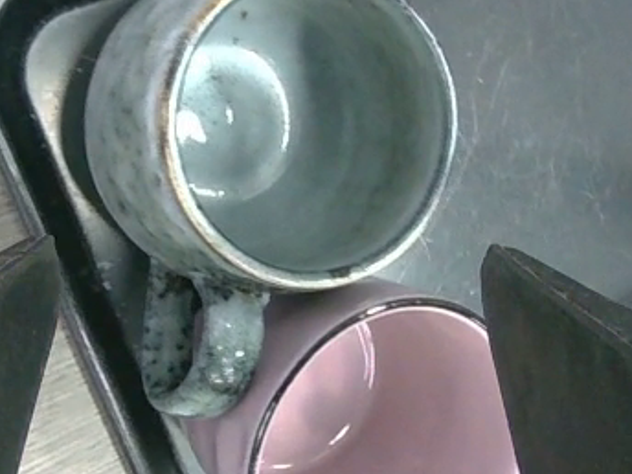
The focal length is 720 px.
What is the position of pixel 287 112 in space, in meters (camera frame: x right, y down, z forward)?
(-0.010, -0.043, 0.246)

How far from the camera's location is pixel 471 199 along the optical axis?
301 mm

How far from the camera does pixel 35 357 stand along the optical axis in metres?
0.134

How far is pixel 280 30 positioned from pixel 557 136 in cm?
14.7

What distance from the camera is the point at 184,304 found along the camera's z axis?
222 millimetres

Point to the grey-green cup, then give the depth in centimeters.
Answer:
(307, 124), 24.5 centimeters

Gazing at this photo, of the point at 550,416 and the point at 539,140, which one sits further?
the point at 539,140

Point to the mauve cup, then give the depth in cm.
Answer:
[381, 454], 25.2 cm

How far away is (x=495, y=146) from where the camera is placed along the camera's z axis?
0.302 meters

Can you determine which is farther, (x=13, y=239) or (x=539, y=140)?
(x=539, y=140)

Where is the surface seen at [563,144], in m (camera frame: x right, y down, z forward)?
(0.108, -0.041, 0.318)

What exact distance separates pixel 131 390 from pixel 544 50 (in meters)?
0.217

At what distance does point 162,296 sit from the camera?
0.219 meters

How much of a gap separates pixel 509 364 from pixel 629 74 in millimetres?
243

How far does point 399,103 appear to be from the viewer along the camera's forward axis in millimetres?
205

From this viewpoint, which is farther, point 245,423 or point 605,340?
point 245,423

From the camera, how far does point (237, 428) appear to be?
182 millimetres

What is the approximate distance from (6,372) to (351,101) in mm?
143

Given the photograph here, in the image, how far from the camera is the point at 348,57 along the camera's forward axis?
219 millimetres
